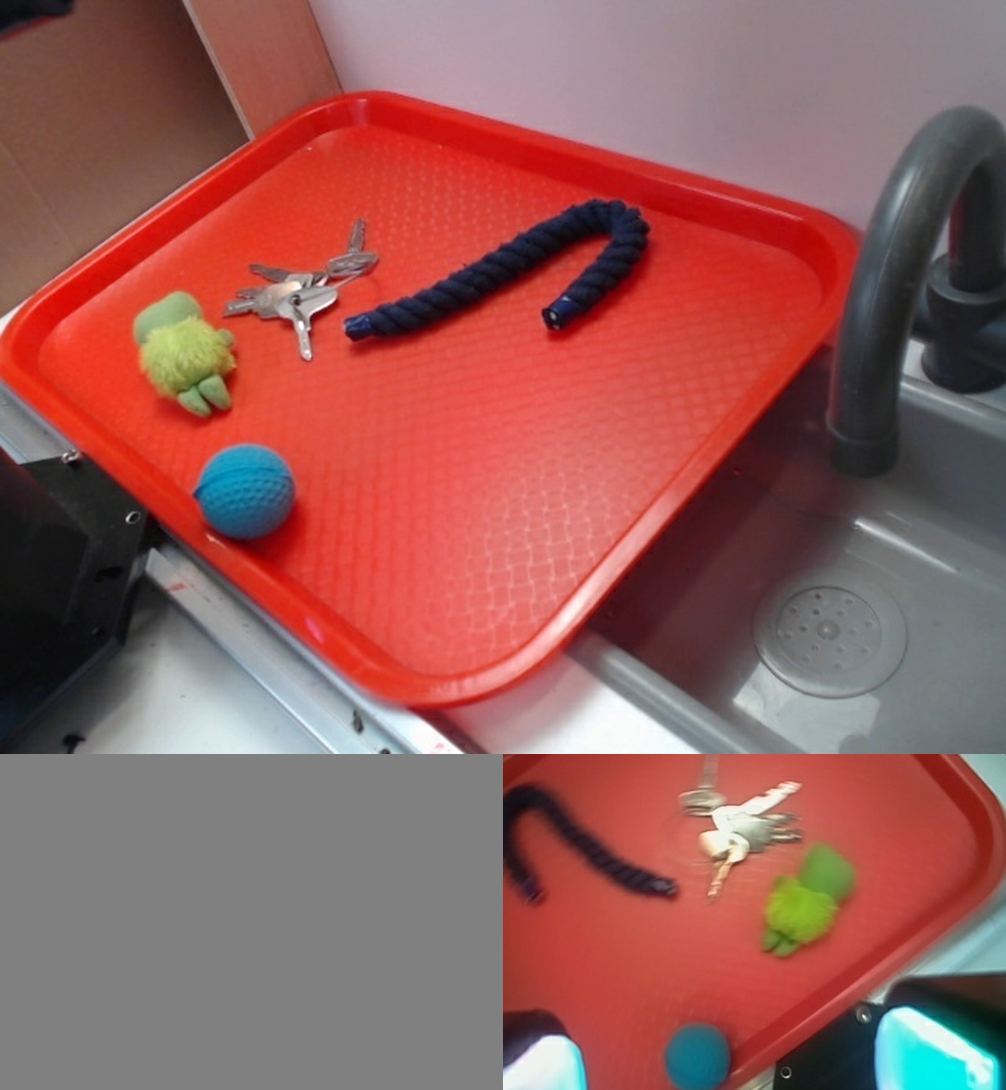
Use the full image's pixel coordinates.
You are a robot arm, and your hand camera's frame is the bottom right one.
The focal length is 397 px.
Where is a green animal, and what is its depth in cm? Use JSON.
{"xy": [807, 900], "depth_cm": 25.3}
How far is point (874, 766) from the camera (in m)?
0.284
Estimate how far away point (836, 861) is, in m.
0.258
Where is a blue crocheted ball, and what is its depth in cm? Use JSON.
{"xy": [696, 1058], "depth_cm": 23.5}
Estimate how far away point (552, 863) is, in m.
0.294
